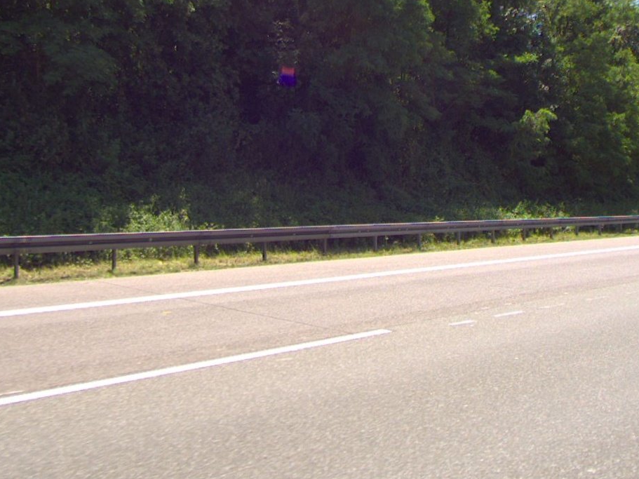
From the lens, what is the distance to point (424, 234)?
2325 cm

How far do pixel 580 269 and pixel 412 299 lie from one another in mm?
5822

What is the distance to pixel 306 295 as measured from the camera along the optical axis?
10.5 meters

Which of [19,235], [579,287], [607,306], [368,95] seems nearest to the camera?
[607,306]

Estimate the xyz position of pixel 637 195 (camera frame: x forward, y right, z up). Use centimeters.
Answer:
(4063, 1787, 246)

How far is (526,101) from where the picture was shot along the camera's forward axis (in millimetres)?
35712

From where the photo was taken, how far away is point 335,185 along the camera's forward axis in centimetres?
2423

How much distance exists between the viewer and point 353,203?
23090 mm

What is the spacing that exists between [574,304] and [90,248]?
8.54m

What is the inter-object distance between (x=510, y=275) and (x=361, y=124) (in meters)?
14.4

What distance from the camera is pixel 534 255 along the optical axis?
18.4 m

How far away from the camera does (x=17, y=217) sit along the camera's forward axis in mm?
14494

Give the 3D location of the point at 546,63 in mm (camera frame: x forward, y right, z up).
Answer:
(34635, 11077, 8332)

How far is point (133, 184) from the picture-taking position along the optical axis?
18.1 meters

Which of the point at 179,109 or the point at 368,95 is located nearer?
the point at 179,109

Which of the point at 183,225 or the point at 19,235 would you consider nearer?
the point at 19,235

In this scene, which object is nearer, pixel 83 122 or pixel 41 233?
pixel 41 233

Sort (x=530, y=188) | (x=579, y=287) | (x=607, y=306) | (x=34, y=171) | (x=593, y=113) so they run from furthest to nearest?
1. (x=593, y=113)
2. (x=530, y=188)
3. (x=34, y=171)
4. (x=579, y=287)
5. (x=607, y=306)

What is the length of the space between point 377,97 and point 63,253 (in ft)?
44.4

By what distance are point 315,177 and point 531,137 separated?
594 inches

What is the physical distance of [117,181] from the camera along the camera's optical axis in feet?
58.4

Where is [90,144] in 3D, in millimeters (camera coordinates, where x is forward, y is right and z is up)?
(19175, -6474, 2571)

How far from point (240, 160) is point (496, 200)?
12936 mm
